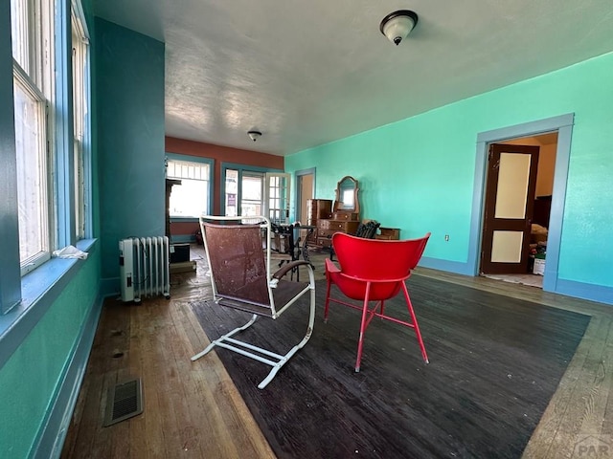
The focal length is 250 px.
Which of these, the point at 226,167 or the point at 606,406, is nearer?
the point at 606,406

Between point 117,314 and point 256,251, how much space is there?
5.71 feet

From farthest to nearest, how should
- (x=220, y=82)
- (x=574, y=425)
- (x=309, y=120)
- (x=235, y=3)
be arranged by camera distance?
(x=309, y=120)
(x=220, y=82)
(x=235, y=3)
(x=574, y=425)

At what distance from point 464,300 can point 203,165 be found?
6.85 m

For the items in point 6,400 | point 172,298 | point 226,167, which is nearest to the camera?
point 6,400

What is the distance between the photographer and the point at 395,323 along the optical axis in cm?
226

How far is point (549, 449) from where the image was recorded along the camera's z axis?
41.8 inches

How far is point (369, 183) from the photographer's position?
571 cm

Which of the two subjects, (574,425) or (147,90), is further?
(147,90)

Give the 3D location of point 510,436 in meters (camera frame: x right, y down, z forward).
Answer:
(0.90, 0.91, 1.12)

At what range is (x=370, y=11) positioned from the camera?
2264mm

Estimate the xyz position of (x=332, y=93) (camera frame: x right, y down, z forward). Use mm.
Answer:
(406, -2104, 3930)

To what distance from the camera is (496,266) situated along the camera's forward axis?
165 inches

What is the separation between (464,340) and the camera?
1975 millimetres

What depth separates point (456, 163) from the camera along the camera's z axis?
4.21 meters

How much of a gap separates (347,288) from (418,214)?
357 centimetres

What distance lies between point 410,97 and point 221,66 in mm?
2799

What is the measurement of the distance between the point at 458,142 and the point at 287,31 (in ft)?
10.4

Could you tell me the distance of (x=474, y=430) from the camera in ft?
3.78

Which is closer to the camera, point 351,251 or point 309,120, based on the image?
point 351,251

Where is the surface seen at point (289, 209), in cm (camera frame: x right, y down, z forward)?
(-53, -62, 804)

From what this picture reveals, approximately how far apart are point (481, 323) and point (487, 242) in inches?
91.7

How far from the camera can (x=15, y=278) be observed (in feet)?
2.46
